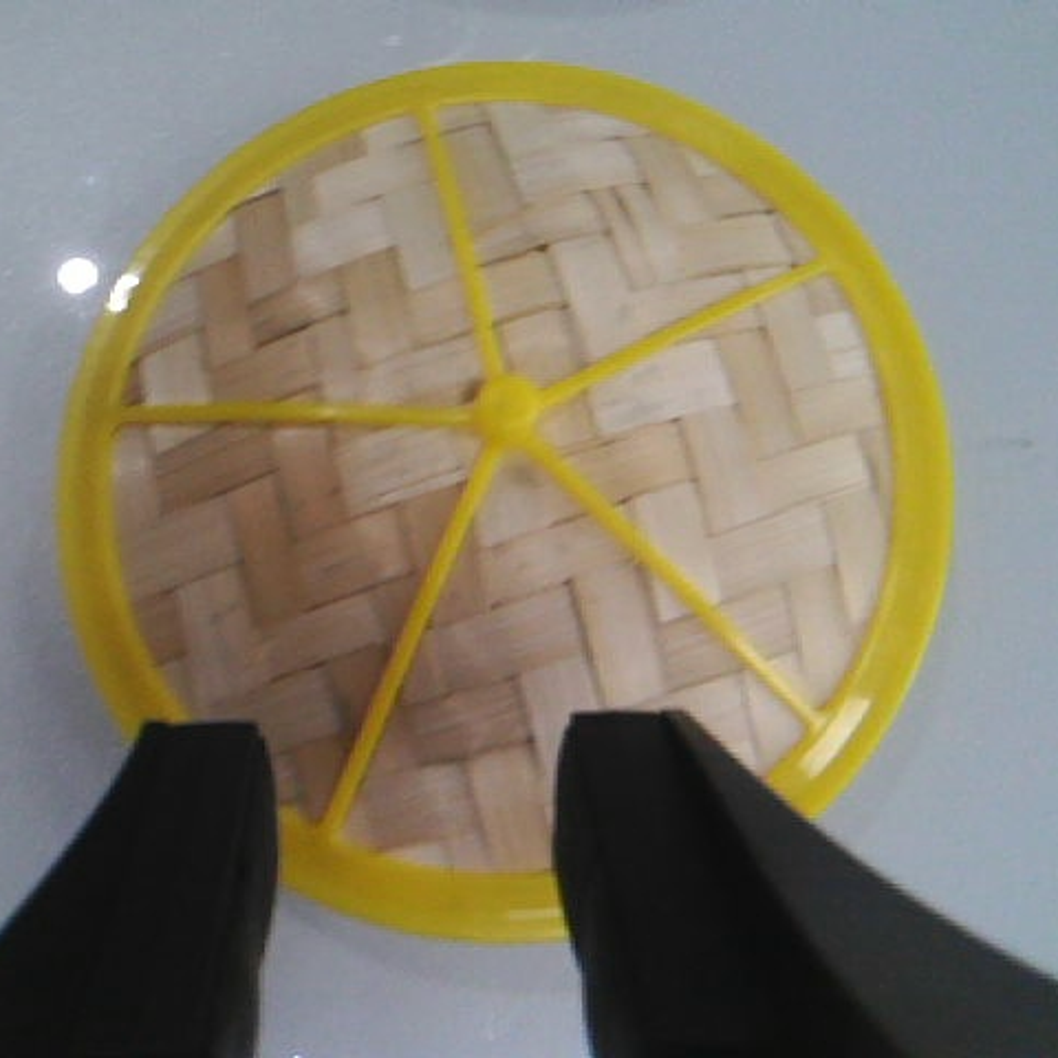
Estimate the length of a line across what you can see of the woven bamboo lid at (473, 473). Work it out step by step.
Physical size ≈ 20.2 cm
Endpoints: (113, 514), (939, 422)
Apparent size = √((939 − 113)² + (514 − 422)²) = 831 px
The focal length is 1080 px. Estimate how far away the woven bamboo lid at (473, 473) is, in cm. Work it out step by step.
Depth = focal length × physical size / apparent size = 1080 × 20.2 / 831 = 26.3 cm
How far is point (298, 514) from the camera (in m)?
0.248
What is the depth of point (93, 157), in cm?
31.4
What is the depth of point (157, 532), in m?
0.257
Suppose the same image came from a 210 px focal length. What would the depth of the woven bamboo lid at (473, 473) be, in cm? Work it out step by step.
Depth = focal length × physical size / apparent size = 210 × 20.2 / 831 = 5.1 cm
